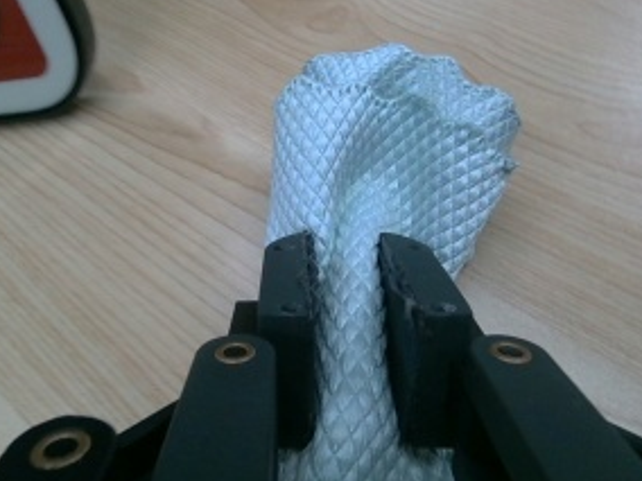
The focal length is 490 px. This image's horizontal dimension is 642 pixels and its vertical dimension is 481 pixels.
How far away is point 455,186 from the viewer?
0.10 meters

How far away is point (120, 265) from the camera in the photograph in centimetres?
13.6

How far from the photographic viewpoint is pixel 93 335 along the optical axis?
0.419ft

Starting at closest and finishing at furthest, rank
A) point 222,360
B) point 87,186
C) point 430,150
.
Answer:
1. point 222,360
2. point 430,150
3. point 87,186

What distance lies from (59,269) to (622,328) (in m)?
0.15

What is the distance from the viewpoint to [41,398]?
12.1cm

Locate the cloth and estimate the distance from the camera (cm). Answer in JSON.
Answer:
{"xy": [398, 150], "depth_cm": 10.3}

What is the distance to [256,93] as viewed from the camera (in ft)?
0.52

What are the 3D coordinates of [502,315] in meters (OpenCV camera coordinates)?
(0.044, 0.018, 0.119)

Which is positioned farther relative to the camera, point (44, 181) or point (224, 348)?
point (44, 181)

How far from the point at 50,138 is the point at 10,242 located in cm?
3.9

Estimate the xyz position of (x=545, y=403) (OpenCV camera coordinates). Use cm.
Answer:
(2.8, 2.0, 6.1)

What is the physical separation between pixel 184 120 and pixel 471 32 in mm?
96

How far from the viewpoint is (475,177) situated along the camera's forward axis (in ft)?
0.33

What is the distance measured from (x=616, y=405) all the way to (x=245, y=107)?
127 mm

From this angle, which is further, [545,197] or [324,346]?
[545,197]

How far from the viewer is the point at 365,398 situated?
0.270 ft

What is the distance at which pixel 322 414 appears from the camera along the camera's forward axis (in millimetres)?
82
